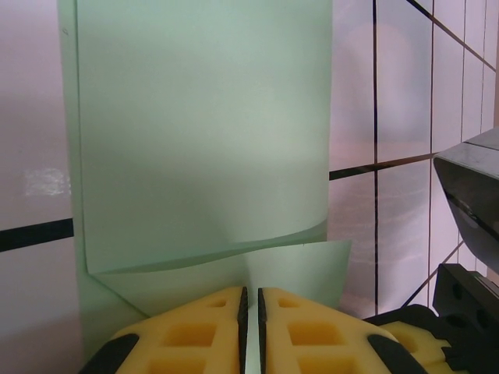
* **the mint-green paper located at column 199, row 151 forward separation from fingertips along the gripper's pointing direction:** 14 millimeters
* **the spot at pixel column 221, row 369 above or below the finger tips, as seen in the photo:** below
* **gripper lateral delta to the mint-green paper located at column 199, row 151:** 15 millimeters left
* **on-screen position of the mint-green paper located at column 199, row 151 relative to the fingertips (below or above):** above
